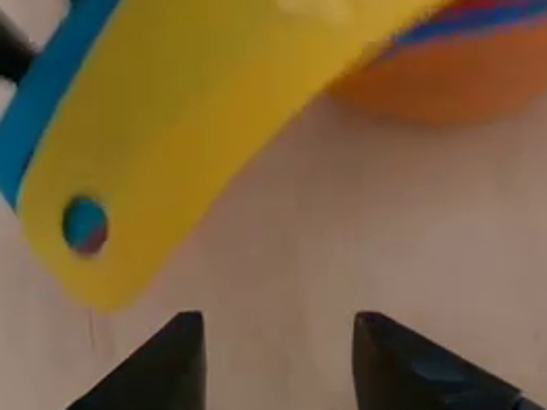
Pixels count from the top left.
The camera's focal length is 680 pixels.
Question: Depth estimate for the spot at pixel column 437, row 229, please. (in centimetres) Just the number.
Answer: 15.7

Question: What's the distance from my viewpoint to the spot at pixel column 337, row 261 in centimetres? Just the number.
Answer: 15.9

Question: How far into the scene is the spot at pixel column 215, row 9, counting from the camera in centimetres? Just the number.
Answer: 10.1

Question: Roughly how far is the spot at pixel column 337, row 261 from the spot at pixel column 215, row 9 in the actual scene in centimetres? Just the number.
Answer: 7.6

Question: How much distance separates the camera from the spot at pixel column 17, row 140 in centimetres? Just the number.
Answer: 11.6

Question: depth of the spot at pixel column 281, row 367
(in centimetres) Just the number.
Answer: 15.5

